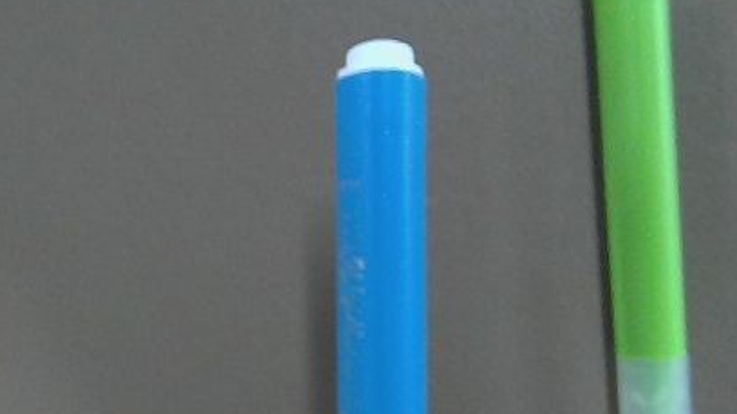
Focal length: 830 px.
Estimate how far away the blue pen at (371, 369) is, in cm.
13.5
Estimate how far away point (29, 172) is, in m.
0.209
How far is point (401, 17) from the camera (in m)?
0.199
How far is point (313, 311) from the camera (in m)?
0.203
